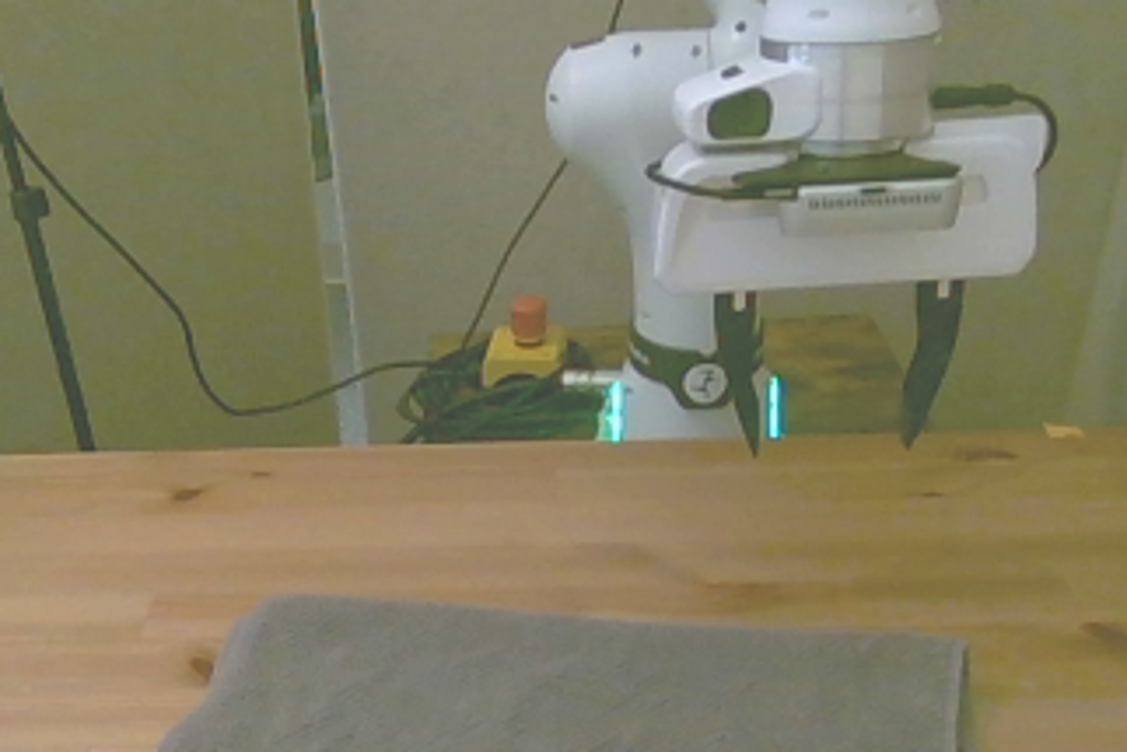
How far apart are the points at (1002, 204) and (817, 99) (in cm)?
12.0
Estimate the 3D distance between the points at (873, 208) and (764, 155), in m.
0.068
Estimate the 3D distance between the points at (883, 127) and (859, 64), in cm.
3.3
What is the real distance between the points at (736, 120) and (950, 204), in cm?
12.3
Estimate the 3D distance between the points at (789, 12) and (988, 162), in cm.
12.9
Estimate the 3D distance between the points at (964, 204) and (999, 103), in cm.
5.1
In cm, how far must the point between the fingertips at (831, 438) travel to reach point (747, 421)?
5.4
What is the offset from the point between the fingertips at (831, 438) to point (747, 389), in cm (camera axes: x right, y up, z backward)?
-5.2, 2.5, 2.5
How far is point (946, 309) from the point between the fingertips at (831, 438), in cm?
9.5
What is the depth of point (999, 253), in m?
0.713
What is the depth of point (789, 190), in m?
0.703
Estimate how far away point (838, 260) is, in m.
0.716
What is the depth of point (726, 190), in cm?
70.3
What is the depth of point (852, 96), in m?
0.654
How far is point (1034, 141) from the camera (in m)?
0.701
